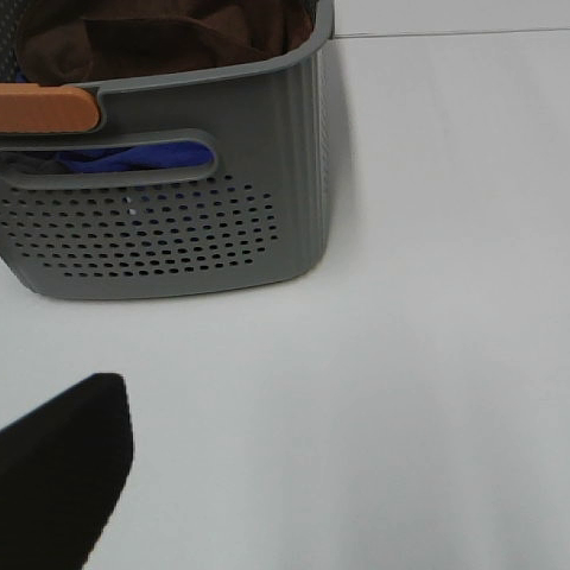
the dark brown towel seen at (166,30) in-plane TCP correction (mm) = left 142 and up 76
the grey perforated basket seen at (166,225) left-right relation to gripper = left
the grey perforated basket seen at (166,225) distance from lens (mm) = 374
